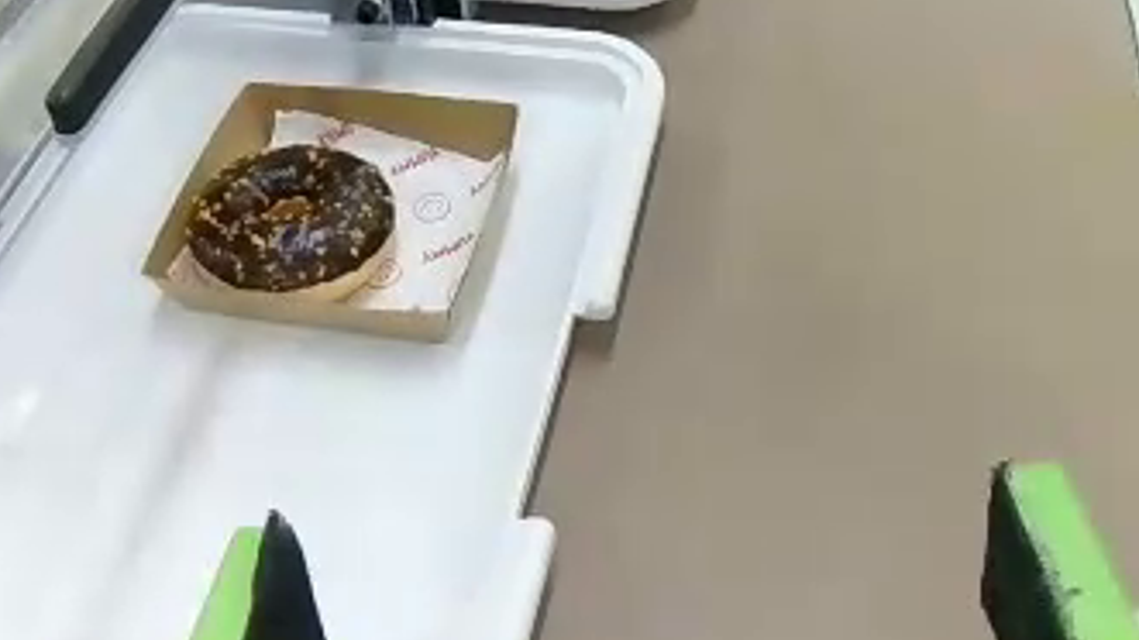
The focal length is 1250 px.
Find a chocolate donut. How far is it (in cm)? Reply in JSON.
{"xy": [290, 218], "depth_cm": 53.9}
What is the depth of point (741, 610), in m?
0.427
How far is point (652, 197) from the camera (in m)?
0.579
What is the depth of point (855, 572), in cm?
43.4
